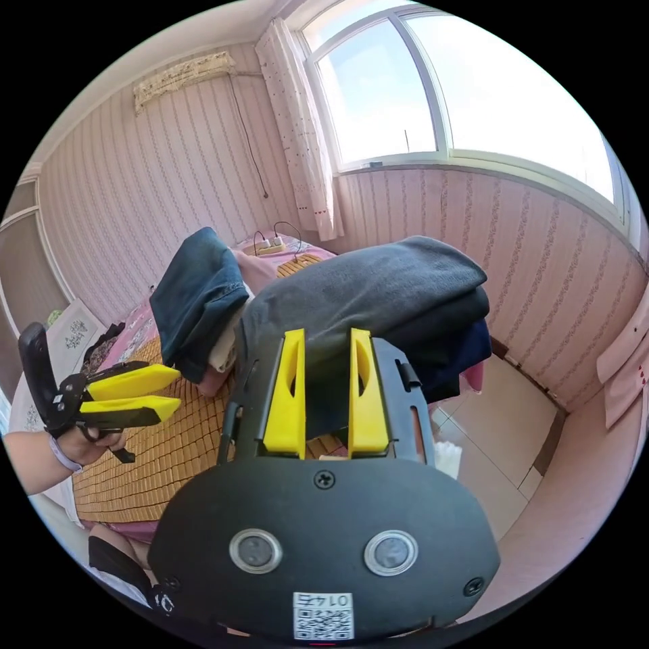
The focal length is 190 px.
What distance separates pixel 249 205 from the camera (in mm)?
1561

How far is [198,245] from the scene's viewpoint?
363mm

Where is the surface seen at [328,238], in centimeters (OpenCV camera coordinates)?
(5.3, -78.1, 151.7)

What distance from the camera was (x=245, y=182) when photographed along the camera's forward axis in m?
1.42

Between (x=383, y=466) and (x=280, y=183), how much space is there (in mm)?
2213

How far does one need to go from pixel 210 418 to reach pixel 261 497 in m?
0.42

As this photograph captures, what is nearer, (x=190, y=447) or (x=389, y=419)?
(x=389, y=419)

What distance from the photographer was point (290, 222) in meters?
1.85

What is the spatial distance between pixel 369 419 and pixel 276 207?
214.1 cm

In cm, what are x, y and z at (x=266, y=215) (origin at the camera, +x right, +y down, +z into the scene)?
(-57.9, -117.0, 169.3)

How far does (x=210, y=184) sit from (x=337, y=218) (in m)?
1.24

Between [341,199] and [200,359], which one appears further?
[341,199]

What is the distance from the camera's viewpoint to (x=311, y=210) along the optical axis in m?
1.60

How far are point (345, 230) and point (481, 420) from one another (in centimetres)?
168.0

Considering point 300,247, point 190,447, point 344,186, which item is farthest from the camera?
point 344,186

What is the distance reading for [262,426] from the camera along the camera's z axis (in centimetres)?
6.3

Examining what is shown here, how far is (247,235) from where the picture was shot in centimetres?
171.5

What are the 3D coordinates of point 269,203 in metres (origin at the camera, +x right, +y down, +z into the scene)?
(-0.541, -1.280, 1.645)

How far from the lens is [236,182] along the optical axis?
4.541ft

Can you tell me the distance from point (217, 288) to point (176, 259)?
0.649ft

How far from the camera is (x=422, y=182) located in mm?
780

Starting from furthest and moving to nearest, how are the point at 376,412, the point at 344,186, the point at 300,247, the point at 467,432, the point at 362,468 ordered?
the point at 344,186
the point at 300,247
the point at 467,432
the point at 376,412
the point at 362,468

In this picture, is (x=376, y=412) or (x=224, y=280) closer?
(x=376, y=412)
